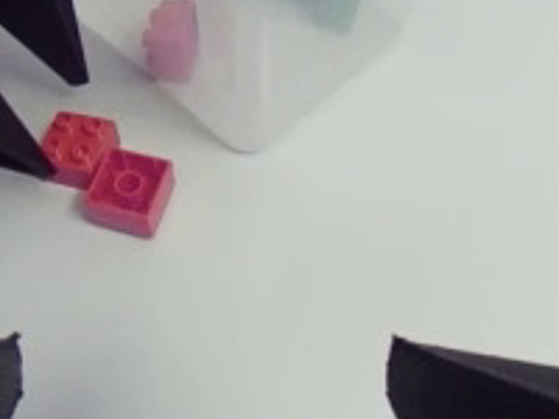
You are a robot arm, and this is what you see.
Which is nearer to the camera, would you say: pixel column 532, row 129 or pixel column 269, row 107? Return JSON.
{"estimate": "pixel column 269, row 107"}
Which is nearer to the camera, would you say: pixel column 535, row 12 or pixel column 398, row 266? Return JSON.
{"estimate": "pixel column 398, row 266"}
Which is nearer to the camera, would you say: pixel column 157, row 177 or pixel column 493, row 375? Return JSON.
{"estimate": "pixel column 493, row 375"}
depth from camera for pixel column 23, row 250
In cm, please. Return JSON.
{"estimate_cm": 28.5}
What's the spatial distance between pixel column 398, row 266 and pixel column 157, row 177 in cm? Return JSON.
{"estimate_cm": 11.9}
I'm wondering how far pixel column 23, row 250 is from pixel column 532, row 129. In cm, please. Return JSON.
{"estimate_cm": 27.4}
